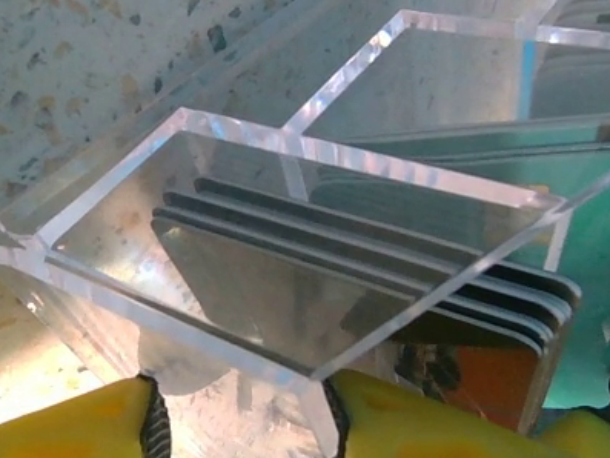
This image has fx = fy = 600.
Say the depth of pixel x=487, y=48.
10.0 cm.
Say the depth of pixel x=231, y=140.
8.6 cm.
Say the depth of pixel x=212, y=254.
7.9 cm.
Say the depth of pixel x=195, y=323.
7.5 cm.
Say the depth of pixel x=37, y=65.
7.1 cm.
